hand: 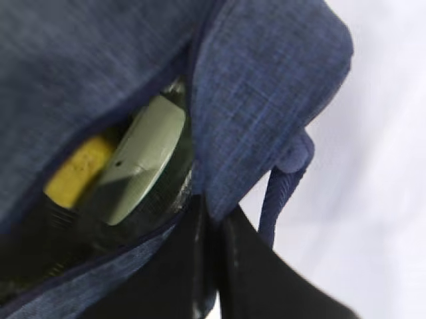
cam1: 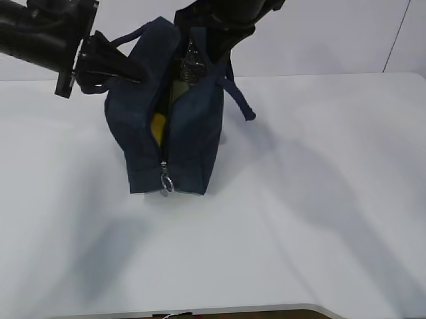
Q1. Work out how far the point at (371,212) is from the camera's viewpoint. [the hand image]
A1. The point at (371,212) sits about 33.6 centimetres away.

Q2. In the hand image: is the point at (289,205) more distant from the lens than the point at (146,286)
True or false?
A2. True

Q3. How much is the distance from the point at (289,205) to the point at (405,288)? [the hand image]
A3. Best guess: 14.1 centimetres.

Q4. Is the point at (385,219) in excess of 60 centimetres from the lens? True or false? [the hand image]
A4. False

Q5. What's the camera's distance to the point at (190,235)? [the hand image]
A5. The depth is 8.7 centimetres.

